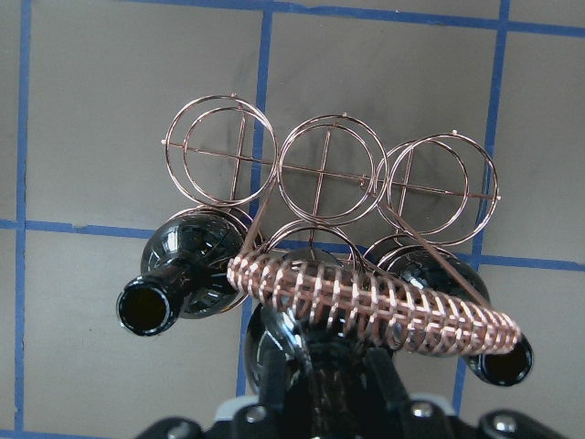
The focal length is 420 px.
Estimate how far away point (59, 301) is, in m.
0.453
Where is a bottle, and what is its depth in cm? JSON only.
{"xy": [181, 283], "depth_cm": 21.1}
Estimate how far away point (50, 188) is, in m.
0.439
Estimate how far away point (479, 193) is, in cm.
43.9
